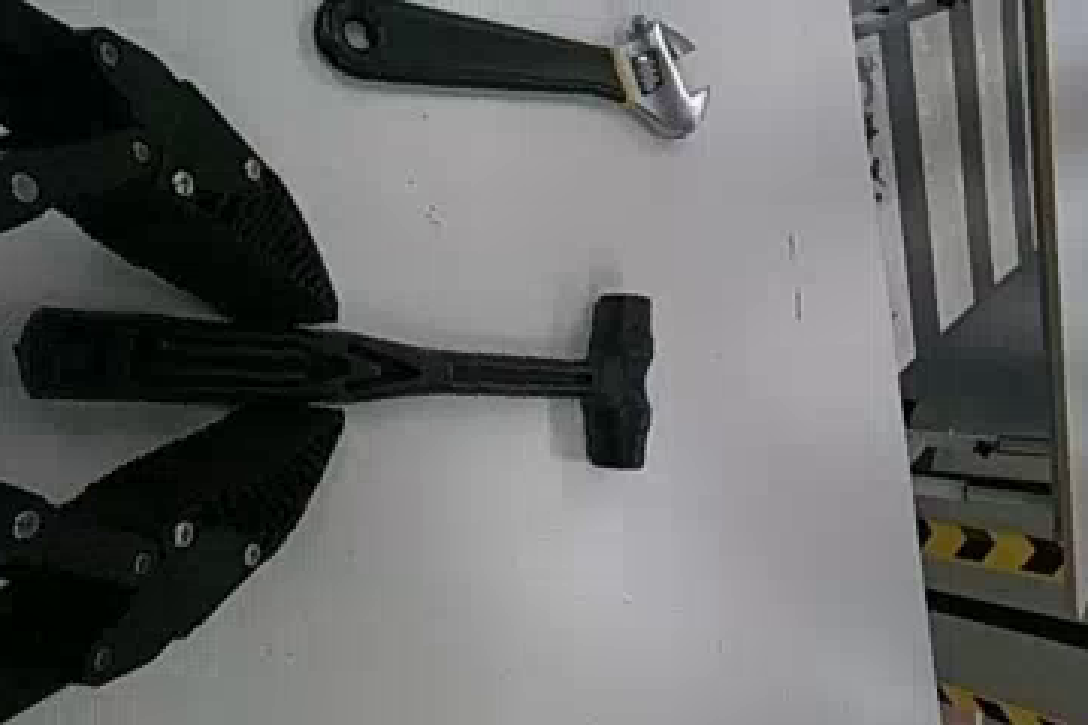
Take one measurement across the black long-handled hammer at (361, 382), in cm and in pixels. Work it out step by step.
True size: about 18.3 cm
Edges: (25, 382), (645, 382)
Size in the image = 645 - 25 = 620 px
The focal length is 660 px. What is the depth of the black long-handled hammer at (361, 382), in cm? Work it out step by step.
Depth = focal length * true size / size in the image = 660 * 18.3 / 620 = 19.5 cm
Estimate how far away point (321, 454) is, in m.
0.160
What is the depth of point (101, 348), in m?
0.133
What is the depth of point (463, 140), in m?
0.215
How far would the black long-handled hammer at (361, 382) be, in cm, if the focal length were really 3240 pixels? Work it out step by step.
Depth = focal length * true size / size in the image = 3240 * 18.3 / 620 = 95.6 cm
